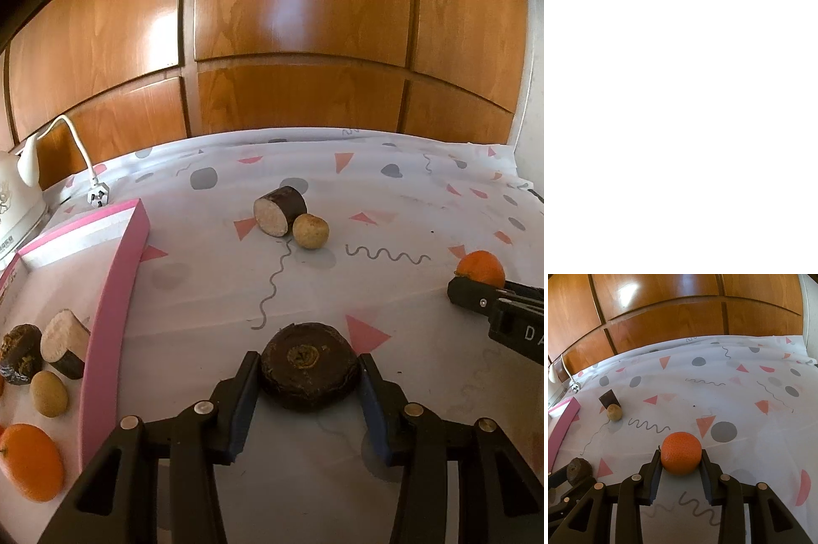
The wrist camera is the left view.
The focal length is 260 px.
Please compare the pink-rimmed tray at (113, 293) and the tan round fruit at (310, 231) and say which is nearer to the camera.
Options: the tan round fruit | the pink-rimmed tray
the pink-rimmed tray
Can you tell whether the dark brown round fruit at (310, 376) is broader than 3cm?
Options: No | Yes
Yes
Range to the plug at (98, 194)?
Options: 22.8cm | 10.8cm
22.8cm
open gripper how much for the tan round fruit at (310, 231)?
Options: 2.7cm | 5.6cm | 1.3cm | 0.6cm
2.7cm
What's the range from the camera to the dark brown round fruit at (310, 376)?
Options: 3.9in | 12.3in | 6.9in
3.9in
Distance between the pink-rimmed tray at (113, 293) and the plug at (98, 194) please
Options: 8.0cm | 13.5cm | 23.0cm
23.0cm
